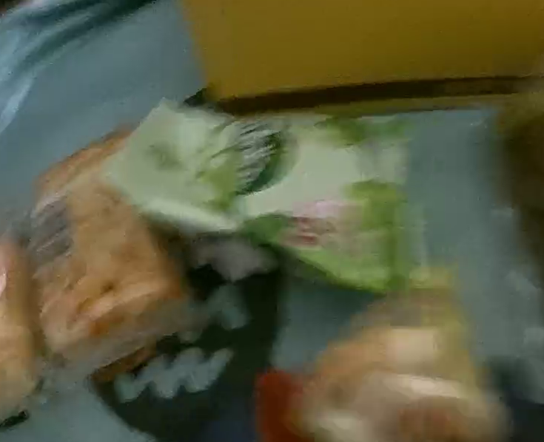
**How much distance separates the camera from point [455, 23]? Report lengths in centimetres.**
about 13.6 centimetres

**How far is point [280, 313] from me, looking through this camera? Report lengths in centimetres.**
about 13.2 centimetres

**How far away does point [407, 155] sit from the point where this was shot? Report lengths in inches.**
about 6.2 inches

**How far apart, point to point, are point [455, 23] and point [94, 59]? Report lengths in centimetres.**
about 20.5 centimetres

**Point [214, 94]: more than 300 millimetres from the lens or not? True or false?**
false

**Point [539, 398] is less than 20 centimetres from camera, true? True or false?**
true

